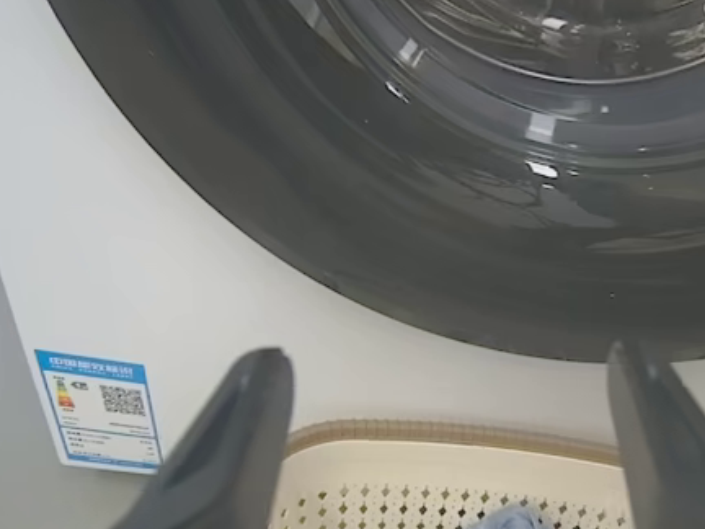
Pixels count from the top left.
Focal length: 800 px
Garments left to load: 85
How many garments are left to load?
There are 85 garments left to load.
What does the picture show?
It shows a gripper in front of a white washing machine, with a cream laundry basket below the machine's round door.
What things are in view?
A white washing machine with a dark round door, a blue and white energy label, a cream basket with some light blue fabric in it, and two dark gripper fingers.
Is the spot at (490,31) or the spot at (15,493) the nearer one?
the spot at (490,31)
Between the spot at (490,31) and the door near (211,62), how far is it? Measure in millimetres.
133 millimeters
I'd like the distance from the camera to the spot at (474,371). Measure in millimetres.
470 millimeters
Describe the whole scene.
The camera looks at the front of a white front-loading washing machine with a large dark round door. A blue and white label with a QR code is stuck near its lower left corner. Below the door is a cream basket with small holes and a bit of light blue fabric inside, with two dark gripper fingers reaching in from the bottom of the view.
